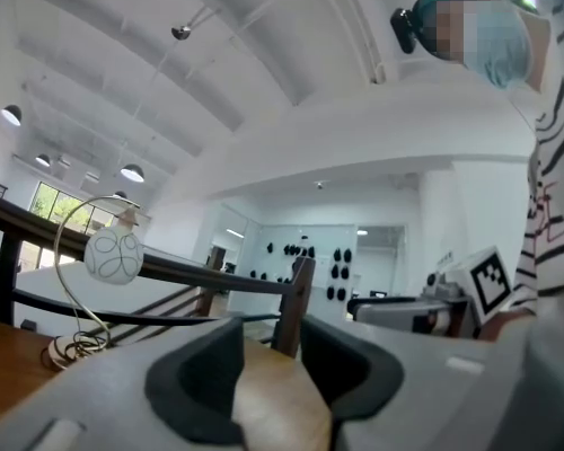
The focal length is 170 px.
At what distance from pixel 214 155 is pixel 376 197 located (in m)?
3.746

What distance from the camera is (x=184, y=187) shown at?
12.932 feet

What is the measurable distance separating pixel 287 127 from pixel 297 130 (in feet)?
0.804

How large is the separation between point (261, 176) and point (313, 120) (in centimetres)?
110.1

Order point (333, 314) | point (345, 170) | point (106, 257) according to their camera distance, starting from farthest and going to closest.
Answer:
1. point (333, 314)
2. point (345, 170)
3. point (106, 257)

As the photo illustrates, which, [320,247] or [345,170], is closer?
[345,170]

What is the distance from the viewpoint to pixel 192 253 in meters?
3.152

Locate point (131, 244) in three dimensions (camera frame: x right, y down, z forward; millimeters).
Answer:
(-350, 41, 309)

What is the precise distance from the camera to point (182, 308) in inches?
73.79

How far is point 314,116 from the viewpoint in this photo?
223.9 cm

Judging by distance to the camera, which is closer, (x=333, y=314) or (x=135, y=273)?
(x=135, y=273)

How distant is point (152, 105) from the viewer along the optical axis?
280.4cm

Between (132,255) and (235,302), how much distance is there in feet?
13.870

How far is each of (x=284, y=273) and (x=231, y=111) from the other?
3.935m

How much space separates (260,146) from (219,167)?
1.064 meters

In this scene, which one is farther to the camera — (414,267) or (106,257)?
(414,267)

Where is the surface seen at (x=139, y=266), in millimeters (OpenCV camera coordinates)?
(-345, 99, 326)

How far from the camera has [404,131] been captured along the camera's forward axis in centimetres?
142.4

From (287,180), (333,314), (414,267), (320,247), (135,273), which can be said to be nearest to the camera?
(135,273)

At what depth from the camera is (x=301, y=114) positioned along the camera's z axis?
2424 millimetres

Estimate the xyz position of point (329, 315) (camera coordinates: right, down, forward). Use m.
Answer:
(1.043, 1.886, 3.306)

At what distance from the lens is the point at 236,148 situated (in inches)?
122.56

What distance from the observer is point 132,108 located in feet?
9.030
